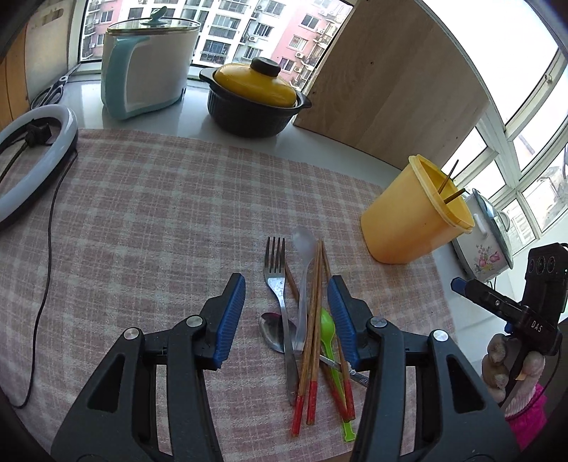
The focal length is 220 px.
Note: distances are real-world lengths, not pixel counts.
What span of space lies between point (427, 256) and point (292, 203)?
32.0cm

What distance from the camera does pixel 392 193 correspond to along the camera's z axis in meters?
0.274

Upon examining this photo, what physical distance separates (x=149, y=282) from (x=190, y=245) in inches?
2.28

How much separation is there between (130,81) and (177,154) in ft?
0.444

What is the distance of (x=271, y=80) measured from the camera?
0.287m

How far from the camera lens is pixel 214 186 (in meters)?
0.257

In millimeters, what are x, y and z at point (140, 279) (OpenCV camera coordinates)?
(-132, 50, 166)

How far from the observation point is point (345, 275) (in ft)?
0.884

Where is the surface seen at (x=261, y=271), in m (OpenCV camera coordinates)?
(-0.024, 0.049, 0.227)

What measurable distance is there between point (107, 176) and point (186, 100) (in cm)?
22.8

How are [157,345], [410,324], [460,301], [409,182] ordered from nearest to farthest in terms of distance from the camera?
[157,345] < [409,182] < [410,324] < [460,301]

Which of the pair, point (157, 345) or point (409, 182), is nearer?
point (157, 345)

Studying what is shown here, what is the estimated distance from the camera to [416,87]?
14.68 inches

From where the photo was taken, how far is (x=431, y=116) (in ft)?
1.428

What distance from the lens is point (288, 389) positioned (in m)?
0.165

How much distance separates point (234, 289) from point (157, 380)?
13.0cm

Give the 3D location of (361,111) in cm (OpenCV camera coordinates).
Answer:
(17.2, -25.3, 42.2)

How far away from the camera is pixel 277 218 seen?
10.73 inches

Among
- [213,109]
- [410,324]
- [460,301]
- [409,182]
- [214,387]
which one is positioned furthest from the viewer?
[460,301]

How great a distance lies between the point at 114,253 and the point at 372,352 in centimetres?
21.9

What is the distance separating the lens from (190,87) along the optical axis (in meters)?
0.367

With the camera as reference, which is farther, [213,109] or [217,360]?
[213,109]
